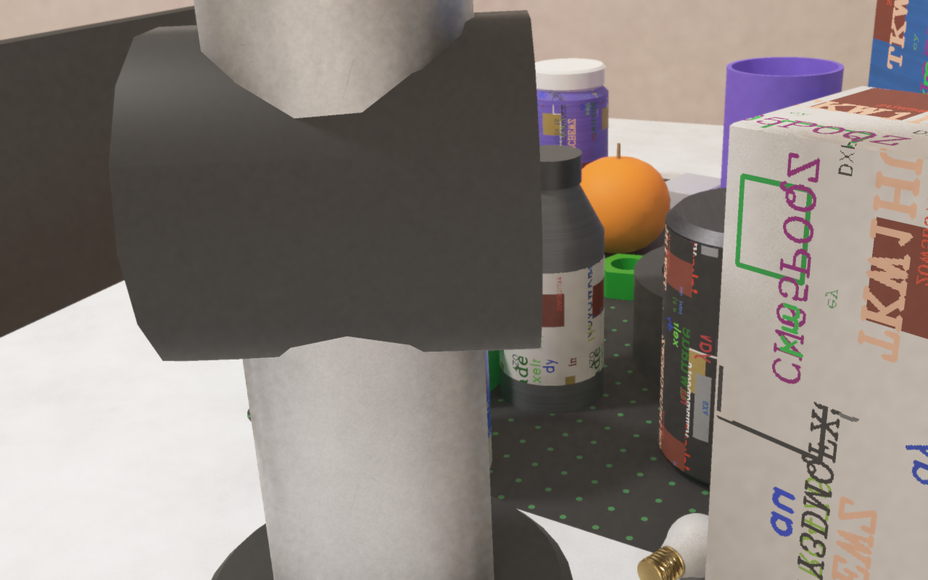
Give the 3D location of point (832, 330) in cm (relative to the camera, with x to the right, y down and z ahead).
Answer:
(10.1, 1.1, 27.3)

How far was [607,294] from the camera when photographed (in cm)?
59.8

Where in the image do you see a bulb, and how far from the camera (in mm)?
[679,552], 346 mm

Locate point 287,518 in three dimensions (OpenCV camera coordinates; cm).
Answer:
(-4.9, 6.3, 27.6)

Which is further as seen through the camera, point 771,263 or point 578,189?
point 578,189

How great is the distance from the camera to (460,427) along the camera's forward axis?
268 mm

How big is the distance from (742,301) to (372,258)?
12.4 cm

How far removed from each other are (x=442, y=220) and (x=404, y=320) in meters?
0.028

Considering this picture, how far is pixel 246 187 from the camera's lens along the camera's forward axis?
0.732ft

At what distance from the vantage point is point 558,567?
31.4 cm

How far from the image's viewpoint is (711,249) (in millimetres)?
370

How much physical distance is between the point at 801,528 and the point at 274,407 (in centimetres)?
16.1

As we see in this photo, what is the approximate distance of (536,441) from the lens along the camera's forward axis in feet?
1.478

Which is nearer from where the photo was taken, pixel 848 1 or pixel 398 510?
pixel 398 510

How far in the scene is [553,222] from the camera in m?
0.443

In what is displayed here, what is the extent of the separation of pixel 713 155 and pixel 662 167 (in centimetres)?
6.1

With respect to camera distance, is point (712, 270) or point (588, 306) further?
point (588, 306)

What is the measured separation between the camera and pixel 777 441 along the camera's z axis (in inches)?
11.77
